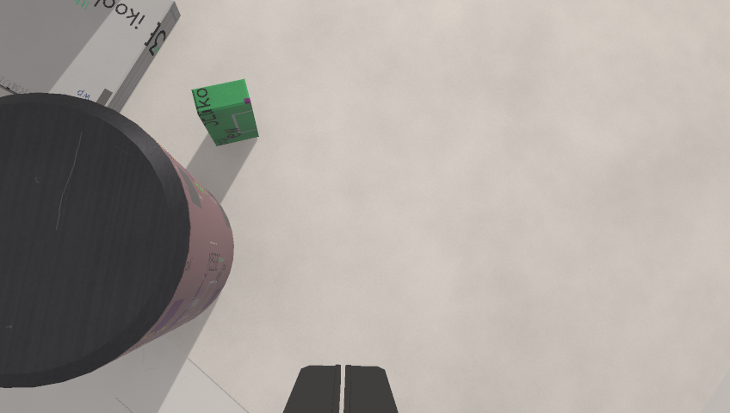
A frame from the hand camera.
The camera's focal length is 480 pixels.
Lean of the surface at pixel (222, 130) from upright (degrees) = 0
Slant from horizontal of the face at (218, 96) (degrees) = 0
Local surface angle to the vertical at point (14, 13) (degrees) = 90
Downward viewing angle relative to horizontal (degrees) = 79
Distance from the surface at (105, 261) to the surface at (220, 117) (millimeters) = 93
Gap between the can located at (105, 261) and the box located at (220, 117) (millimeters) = 20
